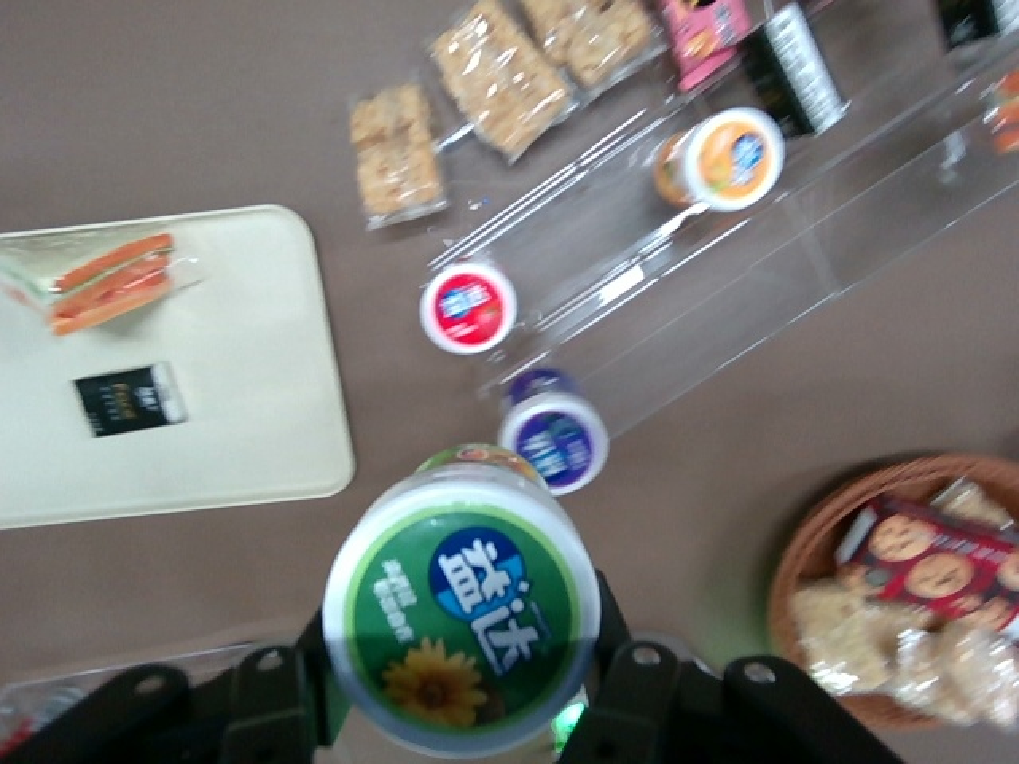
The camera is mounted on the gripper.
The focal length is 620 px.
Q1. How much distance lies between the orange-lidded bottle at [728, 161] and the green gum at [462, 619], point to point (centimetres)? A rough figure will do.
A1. 32 cm

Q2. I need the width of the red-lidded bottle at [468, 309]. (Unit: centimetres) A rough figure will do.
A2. 6 cm

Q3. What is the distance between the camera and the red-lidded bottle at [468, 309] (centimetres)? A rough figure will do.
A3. 37 cm

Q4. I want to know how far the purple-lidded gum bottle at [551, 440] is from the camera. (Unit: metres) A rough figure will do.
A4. 0.33 m

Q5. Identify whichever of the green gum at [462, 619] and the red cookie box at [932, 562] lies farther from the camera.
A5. the red cookie box

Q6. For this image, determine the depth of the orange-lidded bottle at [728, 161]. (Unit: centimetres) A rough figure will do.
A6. 35 cm

